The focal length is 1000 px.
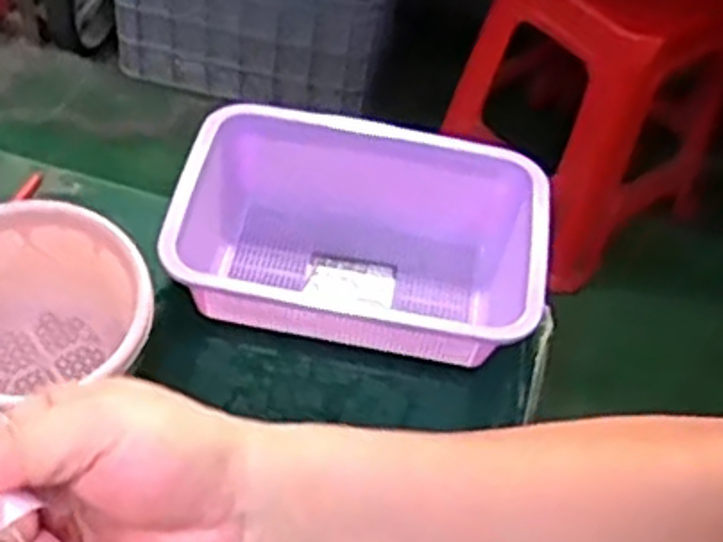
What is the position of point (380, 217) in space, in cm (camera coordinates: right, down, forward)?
(1.4, -4.1, 80.0)

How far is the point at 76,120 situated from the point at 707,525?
5.682 ft

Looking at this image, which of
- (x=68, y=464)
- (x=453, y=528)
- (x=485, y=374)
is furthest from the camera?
(x=485, y=374)

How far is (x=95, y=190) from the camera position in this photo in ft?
2.636

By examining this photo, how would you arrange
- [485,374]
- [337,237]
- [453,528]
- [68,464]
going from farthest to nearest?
[337,237] → [485,374] → [453,528] → [68,464]

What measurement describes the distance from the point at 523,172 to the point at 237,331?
24.5cm

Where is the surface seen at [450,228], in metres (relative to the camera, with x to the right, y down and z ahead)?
(0.069, -0.032, 0.799)

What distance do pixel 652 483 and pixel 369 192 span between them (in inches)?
18.91

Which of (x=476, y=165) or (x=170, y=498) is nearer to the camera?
(x=170, y=498)

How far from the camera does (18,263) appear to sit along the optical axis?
26.36 inches

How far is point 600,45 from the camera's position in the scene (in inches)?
57.33

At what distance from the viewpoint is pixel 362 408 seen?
71.9cm

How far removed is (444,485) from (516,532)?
2.8 cm

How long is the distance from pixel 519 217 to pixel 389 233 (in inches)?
4.02

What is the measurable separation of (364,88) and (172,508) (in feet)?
5.166

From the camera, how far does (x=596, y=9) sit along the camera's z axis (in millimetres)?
1438

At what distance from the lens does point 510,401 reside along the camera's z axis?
28.67 inches

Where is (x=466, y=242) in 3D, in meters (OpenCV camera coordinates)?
(0.081, -0.021, 0.797)

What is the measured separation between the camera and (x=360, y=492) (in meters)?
0.325

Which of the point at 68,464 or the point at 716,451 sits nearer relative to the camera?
the point at 68,464

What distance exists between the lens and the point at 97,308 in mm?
699

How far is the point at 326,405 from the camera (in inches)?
28.19

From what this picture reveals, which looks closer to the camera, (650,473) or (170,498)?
(170,498)
